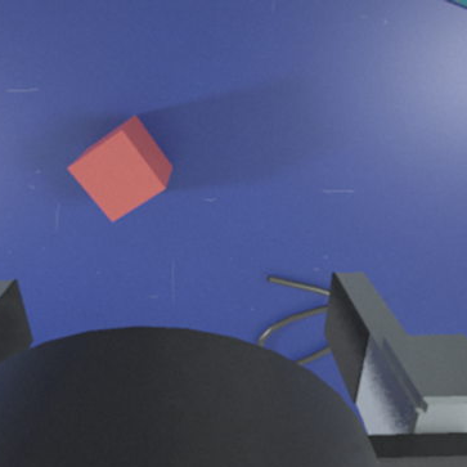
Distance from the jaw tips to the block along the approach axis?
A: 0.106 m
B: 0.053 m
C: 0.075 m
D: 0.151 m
D
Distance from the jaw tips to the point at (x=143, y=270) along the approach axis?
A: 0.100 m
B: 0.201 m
B
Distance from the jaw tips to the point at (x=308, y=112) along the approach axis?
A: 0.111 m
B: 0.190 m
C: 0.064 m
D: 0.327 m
B
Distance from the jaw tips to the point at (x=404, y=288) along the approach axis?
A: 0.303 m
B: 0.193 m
B
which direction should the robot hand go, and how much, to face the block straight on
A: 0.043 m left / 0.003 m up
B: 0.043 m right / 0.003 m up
A
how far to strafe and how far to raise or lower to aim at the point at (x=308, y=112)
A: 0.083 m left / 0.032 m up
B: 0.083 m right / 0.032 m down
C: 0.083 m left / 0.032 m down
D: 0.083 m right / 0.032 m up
D
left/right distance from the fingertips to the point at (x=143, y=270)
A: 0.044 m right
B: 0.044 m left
B
